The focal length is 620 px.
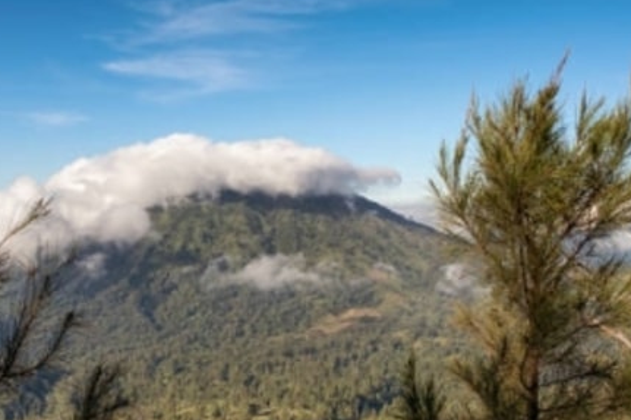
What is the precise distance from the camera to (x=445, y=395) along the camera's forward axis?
6.36 m

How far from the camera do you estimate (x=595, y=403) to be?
19.4 feet

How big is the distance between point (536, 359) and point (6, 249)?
479cm

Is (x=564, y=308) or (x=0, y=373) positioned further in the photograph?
(x=564, y=308)

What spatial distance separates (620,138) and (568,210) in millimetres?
744

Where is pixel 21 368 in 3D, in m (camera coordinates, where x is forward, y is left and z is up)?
(4.76, 2.40, -1.29)

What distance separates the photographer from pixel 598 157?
5.84 meters

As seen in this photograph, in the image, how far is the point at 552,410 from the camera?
6000 millimetres

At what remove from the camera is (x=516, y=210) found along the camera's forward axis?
585 centimetres

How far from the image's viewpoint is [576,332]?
5.92 meters

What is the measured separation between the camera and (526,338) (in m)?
5.91

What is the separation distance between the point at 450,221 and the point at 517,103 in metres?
1.27

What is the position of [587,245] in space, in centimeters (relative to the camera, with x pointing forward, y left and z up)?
(599, -248, -33)

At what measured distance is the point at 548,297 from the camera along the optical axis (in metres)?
5.82

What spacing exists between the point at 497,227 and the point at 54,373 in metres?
4.27

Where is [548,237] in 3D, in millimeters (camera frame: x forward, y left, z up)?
(5875, -2090, -261)

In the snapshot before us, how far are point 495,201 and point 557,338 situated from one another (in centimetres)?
136

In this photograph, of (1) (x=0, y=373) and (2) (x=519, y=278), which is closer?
(1) (x=0, y=373)

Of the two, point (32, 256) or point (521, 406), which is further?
point (521, 406)

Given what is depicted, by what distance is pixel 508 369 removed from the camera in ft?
19.9

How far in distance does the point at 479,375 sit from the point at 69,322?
12.7 feet
